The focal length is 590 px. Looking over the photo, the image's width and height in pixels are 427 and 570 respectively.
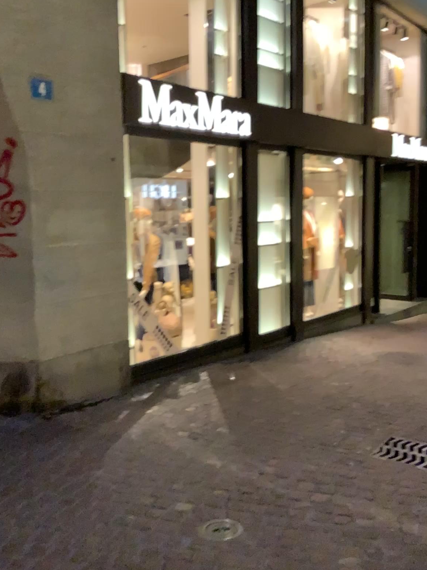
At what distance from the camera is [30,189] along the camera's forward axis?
4.42 metres

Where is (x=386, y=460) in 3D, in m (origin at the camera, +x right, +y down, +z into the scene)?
(1.09, 1.10, 3.79)

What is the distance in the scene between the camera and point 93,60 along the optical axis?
4.83m

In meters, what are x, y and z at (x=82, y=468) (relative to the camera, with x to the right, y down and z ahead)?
(-0.78, 1.09, 3.55)

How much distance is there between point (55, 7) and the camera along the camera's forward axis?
4.45m

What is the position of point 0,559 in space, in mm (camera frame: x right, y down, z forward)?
(-918, 1178, 2577)

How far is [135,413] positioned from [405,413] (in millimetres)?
2133

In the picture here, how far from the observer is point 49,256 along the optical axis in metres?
4.61

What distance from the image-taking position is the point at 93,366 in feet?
16.4

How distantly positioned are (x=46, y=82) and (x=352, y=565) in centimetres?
383

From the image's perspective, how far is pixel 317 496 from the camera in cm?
325

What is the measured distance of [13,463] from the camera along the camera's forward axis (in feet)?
11.8

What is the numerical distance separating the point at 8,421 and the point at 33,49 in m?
2.79

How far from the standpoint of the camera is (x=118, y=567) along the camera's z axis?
2544mm

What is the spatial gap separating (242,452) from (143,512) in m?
1.01

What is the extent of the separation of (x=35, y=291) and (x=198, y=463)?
186 centimetres

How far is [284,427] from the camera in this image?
14.4 feet
